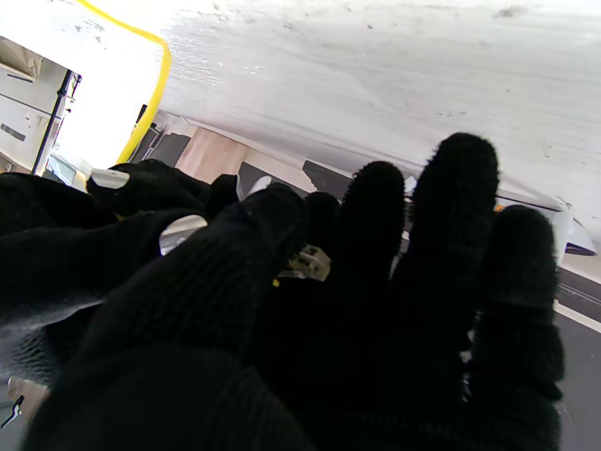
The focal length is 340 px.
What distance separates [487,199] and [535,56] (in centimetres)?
8.3

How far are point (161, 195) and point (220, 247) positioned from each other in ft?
0.29

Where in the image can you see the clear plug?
(307, 262)

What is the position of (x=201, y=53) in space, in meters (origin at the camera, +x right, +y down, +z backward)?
(-0.082, -0.143, -0.285)

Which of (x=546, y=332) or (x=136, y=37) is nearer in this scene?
(x=546, y=332)

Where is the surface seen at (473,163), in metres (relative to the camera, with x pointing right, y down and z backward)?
(0.043, -0.015, -0.084)

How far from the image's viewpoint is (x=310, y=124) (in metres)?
0.38

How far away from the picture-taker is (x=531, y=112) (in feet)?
0.55

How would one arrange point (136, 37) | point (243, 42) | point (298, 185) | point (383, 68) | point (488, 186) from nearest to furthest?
point (488, 186) → point (383, 68) → point (243, 42) → point (136, 37) → point (298, 185)

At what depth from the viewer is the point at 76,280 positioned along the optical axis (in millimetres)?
90

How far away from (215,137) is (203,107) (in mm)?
288

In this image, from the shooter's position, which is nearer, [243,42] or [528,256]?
[528,256]

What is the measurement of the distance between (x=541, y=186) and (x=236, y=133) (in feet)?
1.76

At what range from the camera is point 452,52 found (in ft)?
0.48

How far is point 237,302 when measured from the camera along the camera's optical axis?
2.56 inches

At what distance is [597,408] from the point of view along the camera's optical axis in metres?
0.46

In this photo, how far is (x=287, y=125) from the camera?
16.64 inches

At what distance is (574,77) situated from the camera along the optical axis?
13.0 centimetres
